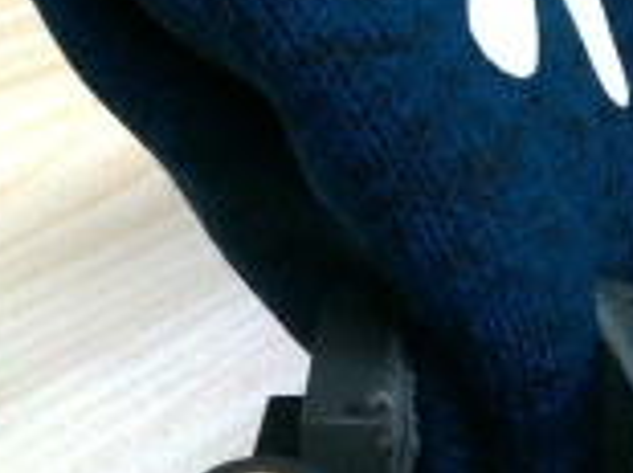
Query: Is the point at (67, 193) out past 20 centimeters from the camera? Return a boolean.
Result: true
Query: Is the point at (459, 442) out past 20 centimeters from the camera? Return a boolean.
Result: false
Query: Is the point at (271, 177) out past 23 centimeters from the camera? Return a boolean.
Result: false
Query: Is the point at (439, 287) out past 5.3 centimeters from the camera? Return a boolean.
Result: true
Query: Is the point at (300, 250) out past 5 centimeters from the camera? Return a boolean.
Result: true
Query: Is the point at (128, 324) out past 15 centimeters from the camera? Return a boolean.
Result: true
